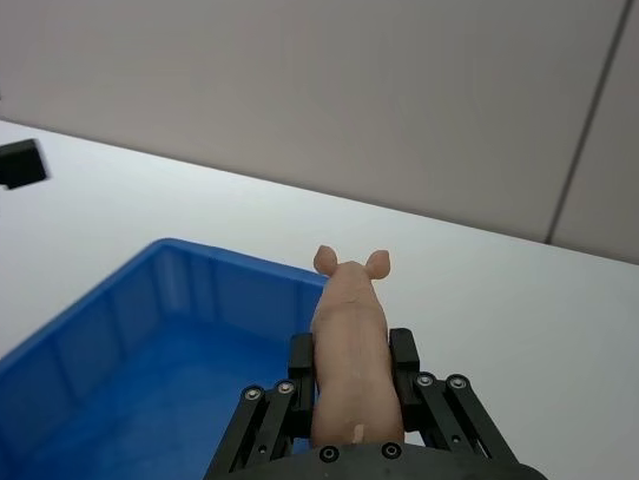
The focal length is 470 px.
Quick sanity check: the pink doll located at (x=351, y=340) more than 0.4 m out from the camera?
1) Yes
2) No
2)

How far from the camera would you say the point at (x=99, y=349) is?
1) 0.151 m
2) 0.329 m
2)

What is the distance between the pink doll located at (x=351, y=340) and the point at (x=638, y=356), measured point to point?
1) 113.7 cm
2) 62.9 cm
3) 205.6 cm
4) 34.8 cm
4)

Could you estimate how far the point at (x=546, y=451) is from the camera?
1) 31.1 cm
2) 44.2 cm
1)

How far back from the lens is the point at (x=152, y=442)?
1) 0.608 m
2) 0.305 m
2)

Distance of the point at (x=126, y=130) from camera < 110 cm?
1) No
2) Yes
2)

